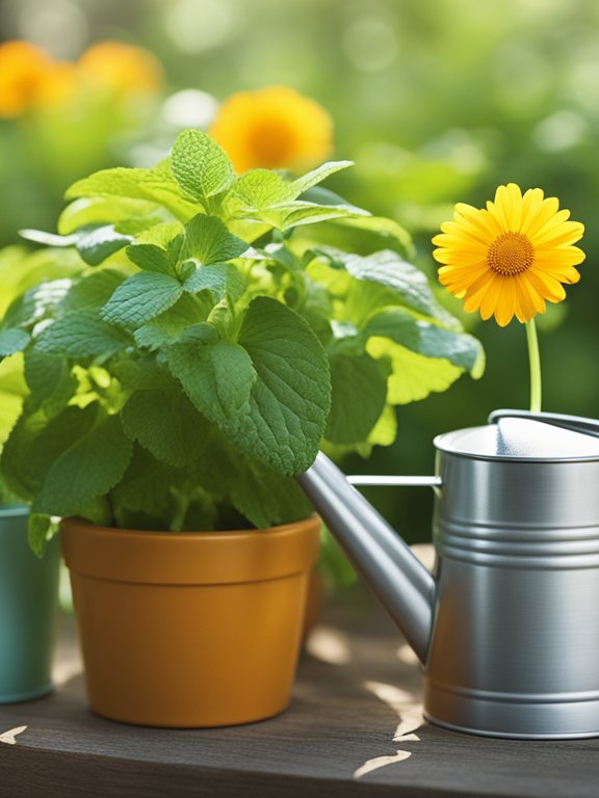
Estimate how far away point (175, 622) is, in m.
1.59
